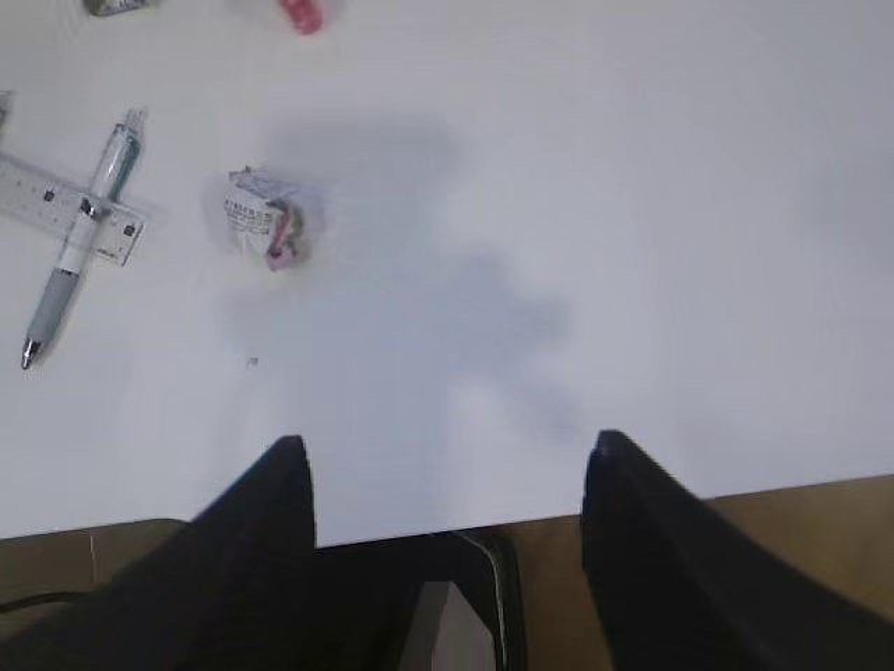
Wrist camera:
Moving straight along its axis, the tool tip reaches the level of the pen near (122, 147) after 278 millimeters.
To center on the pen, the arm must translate left.
